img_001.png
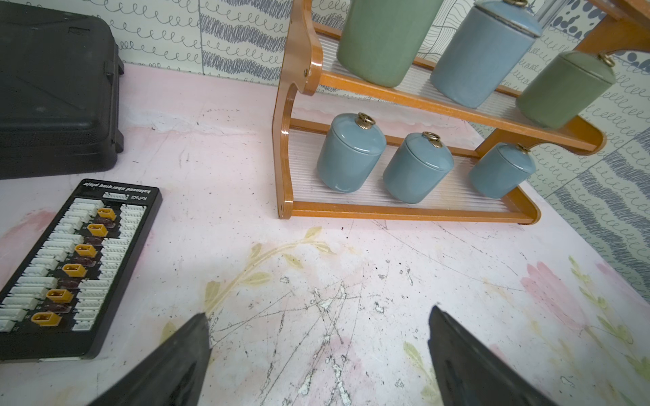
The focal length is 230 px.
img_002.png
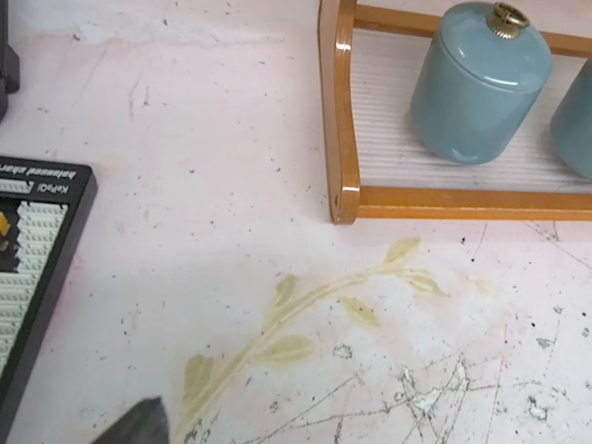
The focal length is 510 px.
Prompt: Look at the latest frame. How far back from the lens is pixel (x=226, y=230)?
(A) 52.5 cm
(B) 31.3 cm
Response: B

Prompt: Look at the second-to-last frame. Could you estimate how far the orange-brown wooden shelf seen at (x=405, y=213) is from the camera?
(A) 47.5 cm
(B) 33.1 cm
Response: B

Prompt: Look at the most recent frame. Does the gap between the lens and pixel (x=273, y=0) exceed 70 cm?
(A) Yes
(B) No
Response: B

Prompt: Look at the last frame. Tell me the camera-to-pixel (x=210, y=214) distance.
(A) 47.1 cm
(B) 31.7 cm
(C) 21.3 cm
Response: B

